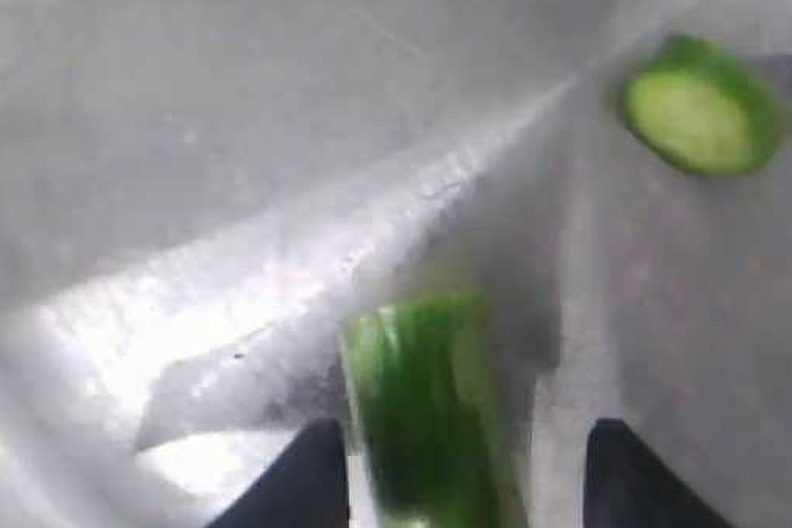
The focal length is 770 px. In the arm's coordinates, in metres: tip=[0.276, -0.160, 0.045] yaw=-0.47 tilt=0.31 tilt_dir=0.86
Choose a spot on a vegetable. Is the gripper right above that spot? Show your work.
Vegetable: at (698, 105)
Spot straight below the gripper: (469, 476)
Error right in the picture: about 0.036 m
Error up in the picture: about 0.059 m
Picture right, in the arm's axes = (cos(yaw), sin(yaw)) = (cos(-0.47), sin(-0.47)) = (0.892, -0.453)
Picture up, in the arm's axes = (-sin(yaw), cos(yaw)) = (0.453, 0.892)
Move = error right * picture right + error up * picture up = 0.036 * (0.892, -0.453) + 0.059 * (0.453, 0.892) = (0.059, 0.036) m
Goal = tip + move = (0.276, -0.160) + (0.059, 0.036) = (0.335, -0.124) m
Length of the move = sqrt(0.059^2 + 0.036^2) = 0.069 m
Lined up (within 0.02 m)? 0.069 >= 0.02, so no
